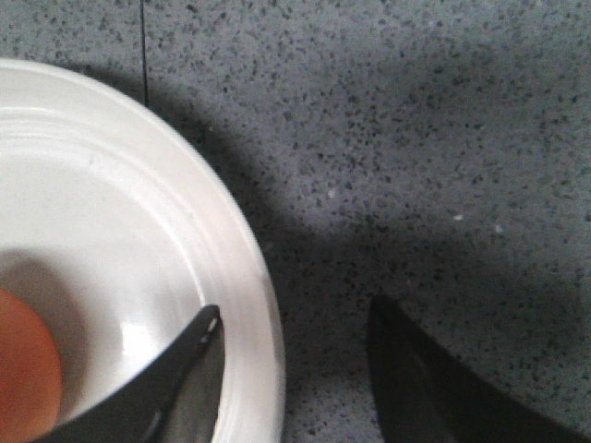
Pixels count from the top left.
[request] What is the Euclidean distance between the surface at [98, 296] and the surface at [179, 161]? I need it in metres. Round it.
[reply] 0.06 metres or so.
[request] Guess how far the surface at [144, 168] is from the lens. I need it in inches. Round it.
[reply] Approximately 6 inches.
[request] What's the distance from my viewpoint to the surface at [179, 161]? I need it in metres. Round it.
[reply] Roughly 0.15 metres from the viewpoint.
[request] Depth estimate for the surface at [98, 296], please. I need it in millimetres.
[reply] 169 millimetres, roughly.
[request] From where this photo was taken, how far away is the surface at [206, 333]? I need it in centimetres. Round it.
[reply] Depth: 10 centimetres.
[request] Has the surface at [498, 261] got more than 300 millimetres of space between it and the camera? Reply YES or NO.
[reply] NO
